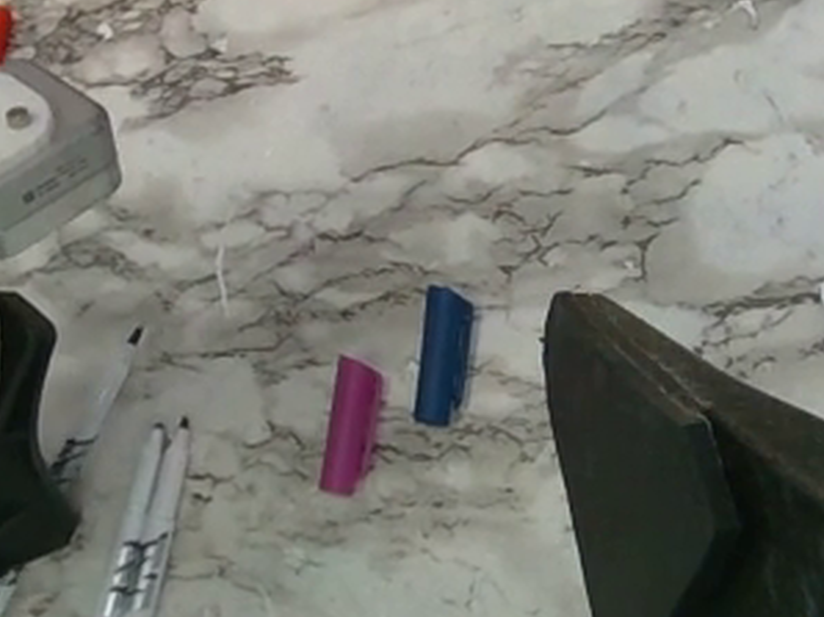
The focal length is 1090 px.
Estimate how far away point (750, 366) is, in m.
0.302
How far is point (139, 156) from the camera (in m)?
0.408
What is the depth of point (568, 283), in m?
0.329
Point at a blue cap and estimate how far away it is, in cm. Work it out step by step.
Pixel: (446, 336)
Opposite edges: (436, 425), (452, 291)
Apparent size = √((452 − 436)² + (425 − 291)²) = 135 px
Physical size ≈ 4.0 cm
Distance = focal length × physical size / apparent size = 1090 × 4.0 / 135 = 32.3 cm
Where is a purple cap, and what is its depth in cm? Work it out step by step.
Pixel: (355, 410)
Opposite edges: (341, 495), (362, 364)
Apparent size = √((362 − 341)² + (495 − 364)²) = 133 px
Physical size ≈ 4.0 cm
Distance = focal length × physical size / apparent size = 1090 × 4.0 / 133 = 32.8 cm
